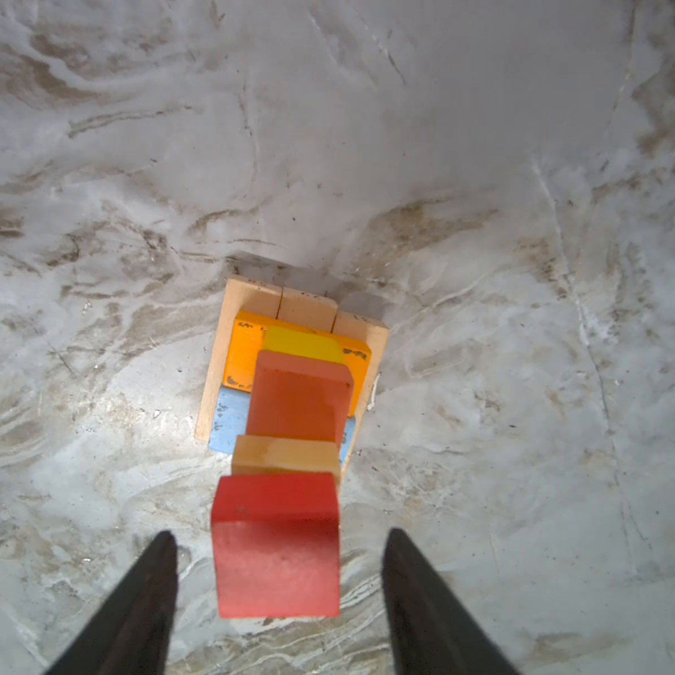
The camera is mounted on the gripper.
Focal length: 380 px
Relative to the camera, the red block at pixel (275,512) sits at a depth of 8.9 centimetres.
The red block at pixel (275,512) has a width of 2.9 centimetres.
The range from the camera to the yellow block at pixel (261,453) is 10.7 centimetres.
The red block at pixel (275,512) and the yellow block at pixel (261,453) are 2.0 centimetres apart.
